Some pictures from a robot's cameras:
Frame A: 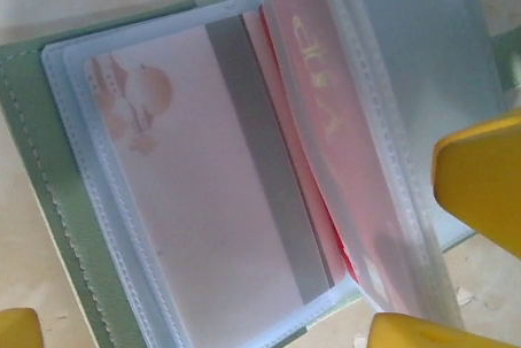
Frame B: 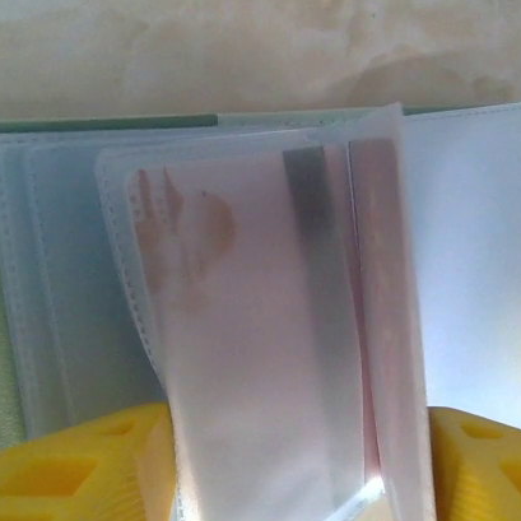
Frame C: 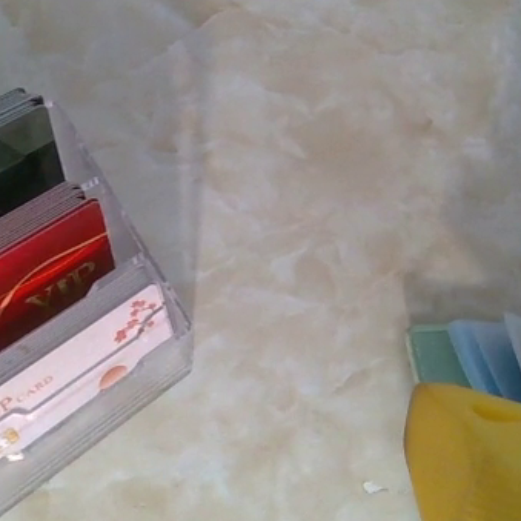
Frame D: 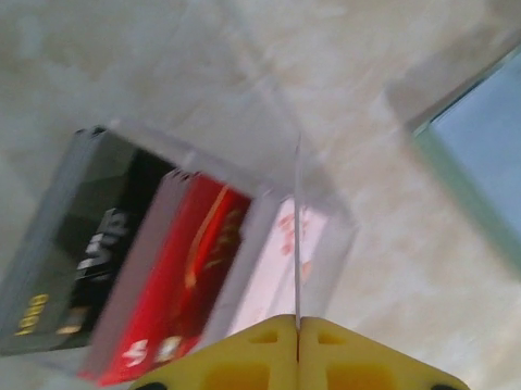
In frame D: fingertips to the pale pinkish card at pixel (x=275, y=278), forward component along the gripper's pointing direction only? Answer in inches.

3.4 inches

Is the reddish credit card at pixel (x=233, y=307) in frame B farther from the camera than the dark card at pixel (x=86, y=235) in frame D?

no

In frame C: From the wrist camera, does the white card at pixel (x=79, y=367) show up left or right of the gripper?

left

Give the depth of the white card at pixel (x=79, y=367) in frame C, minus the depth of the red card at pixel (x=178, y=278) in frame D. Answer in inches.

1.8 inches

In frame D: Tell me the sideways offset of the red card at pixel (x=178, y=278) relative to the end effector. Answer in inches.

1.9 inches to the left

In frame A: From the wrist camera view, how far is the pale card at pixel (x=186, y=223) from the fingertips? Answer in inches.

1.2 inches

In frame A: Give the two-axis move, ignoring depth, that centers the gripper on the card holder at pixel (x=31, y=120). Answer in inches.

1.6 inches to the left, 1.4 inches up

